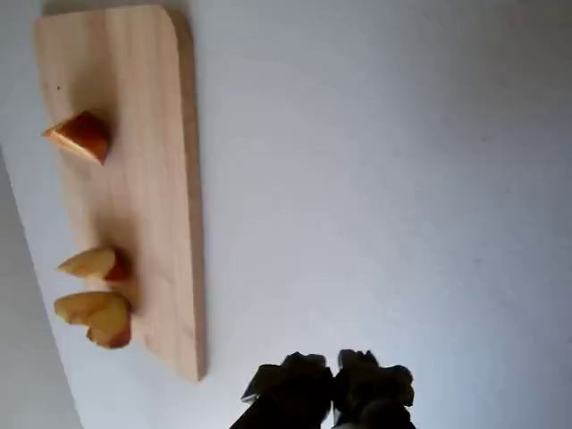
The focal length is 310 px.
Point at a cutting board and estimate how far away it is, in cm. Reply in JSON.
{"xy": [118, 64], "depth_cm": 16.2}
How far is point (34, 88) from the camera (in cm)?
24.7
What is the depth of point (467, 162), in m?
0.101
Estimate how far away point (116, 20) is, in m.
0.152
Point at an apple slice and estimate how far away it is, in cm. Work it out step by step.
Location: (82, 134)
Opposite edges: (70, 152), (90, 113)
Span in pixels = sqrt((90 - 70)**2 + (152 - 113)**2) = 44 px
True span ~ 2.6 cm
Distance = focal length * true span / span in pixels = 310 * 2.6 / 44 = 18.3 cm
